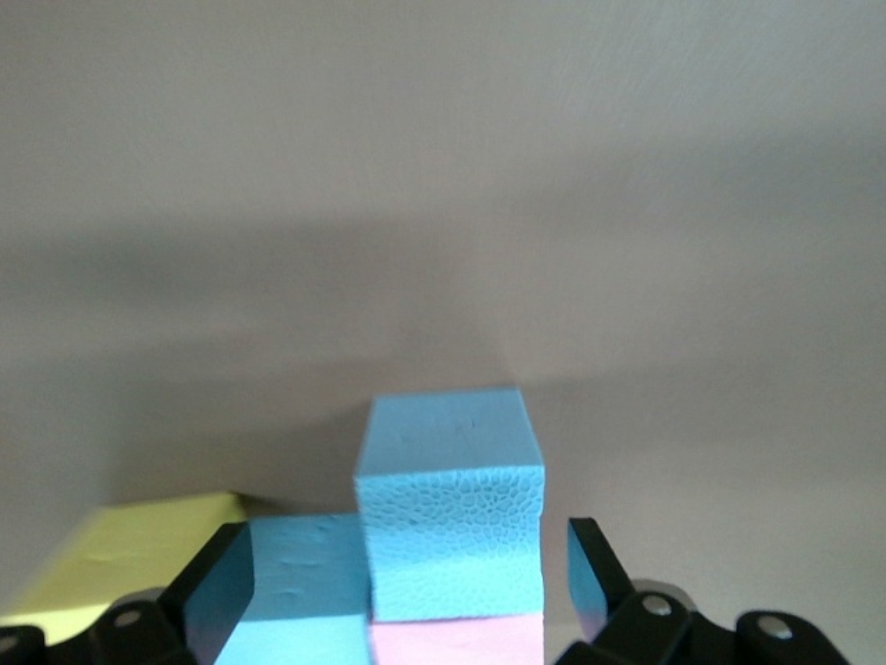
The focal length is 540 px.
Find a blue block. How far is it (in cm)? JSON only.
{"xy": [450, 470], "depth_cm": 16.9}
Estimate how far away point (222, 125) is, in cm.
19.1
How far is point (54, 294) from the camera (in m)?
0.211
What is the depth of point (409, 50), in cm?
18.4
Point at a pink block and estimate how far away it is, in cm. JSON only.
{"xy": [500, 640], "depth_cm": 19.1}
